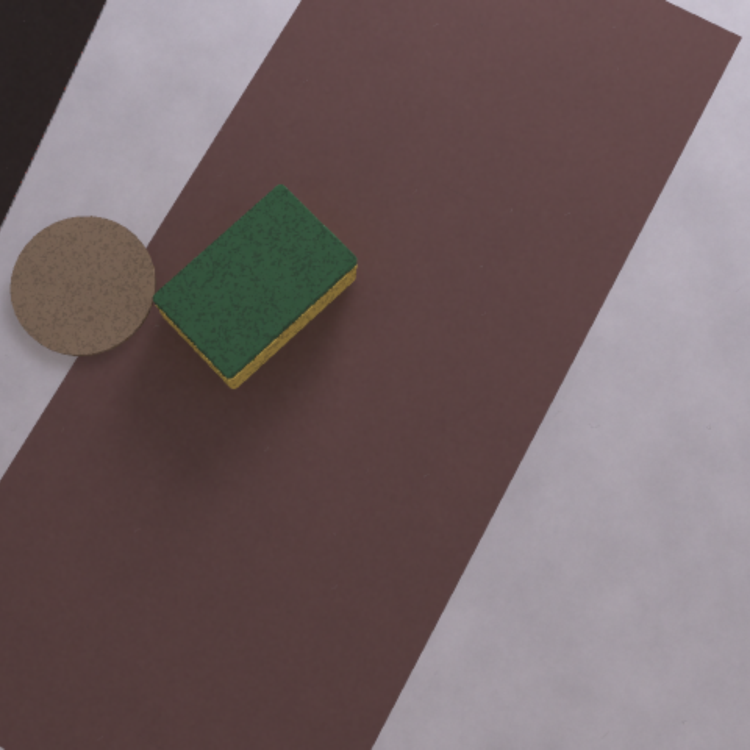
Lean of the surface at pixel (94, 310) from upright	90°
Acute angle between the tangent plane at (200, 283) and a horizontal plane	0°
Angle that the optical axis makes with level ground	78°
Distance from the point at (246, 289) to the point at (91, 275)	0.11 meters
